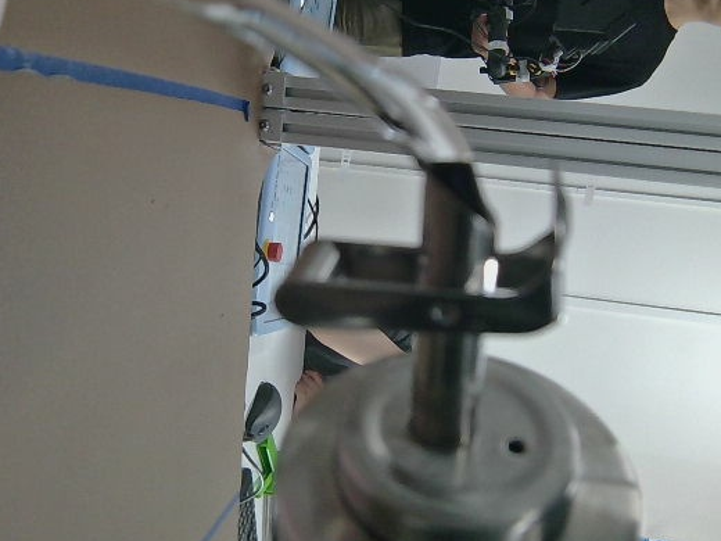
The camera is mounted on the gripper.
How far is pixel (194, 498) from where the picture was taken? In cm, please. Its depth is about 57.0 cm.
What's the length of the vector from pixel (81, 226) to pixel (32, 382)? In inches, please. Estimated: 3.3 in.
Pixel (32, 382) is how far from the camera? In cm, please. It's about 32.3 cm away.
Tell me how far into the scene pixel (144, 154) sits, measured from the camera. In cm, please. Estimated at 40.4 cm.
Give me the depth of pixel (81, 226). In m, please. Roughly 0.347 m from the viewpoint.
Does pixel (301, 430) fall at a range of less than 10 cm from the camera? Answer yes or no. no
